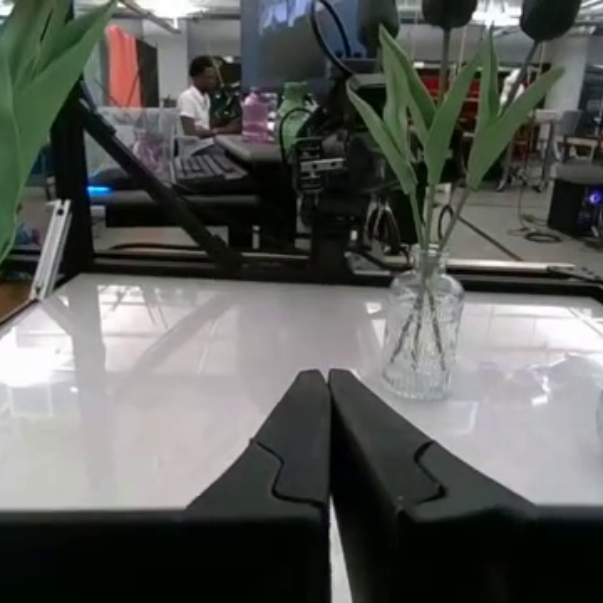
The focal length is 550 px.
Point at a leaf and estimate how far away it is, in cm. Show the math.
Location: (436, 151)
Opposite edges: (427, 178), (464, 65)
Size in pixels = √((464 − 427)² + (178 − 65)²) = 119 px
Actual size ≈ 7.9 cm
Depth = focal length × actual size ÷ size in pixels = 550 × 7.9 ÷ 119 = 36.5 cm
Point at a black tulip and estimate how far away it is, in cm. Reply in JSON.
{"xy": [551, 25], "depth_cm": 37.0}
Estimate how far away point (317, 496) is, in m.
0.060
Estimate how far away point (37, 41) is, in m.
0.186
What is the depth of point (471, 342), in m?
0.611
